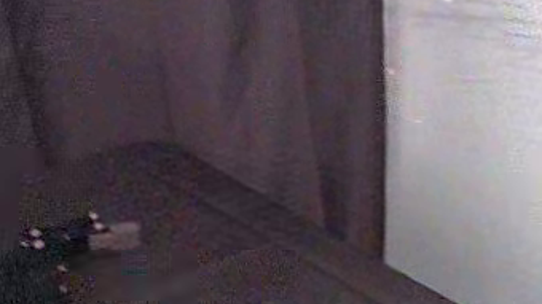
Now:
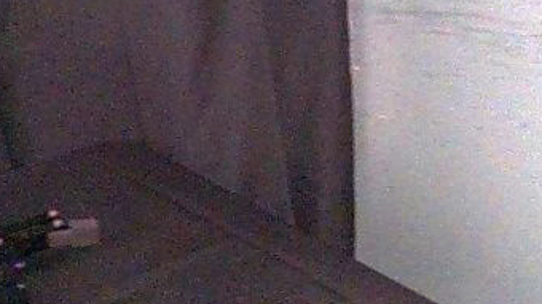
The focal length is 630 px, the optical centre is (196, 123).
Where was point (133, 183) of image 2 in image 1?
[165, 184]
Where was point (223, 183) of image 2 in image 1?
[253, 185]
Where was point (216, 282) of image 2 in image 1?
[251, 286]
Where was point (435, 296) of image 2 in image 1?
[467, 303]
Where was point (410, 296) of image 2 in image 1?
out of view
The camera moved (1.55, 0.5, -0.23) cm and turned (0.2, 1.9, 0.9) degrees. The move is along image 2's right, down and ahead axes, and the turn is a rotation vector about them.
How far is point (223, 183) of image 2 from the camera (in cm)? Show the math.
In image 1: (253, 185)
Lens distortion: small
With the camera's turn undone = (253, 185) rotated by (-0.2, -1.9, -0.9) degrees = (233, 186)
Parallax in x = 233 - 223 = 10 px
Pixels from centre = 233 - 196 = 37 px
Depth = (focal length * move right - pixels from centre * move ahead) / parallax = (630 * 1.55 - 37 * (-0.23)) / 10 = (976.5 - (-8.51)) / 10 = 985.01 / 10 = 98.5 cm
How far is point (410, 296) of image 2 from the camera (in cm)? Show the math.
In image 1: out of view, so can't triangulate
Depth by eye: about 51.3 cm
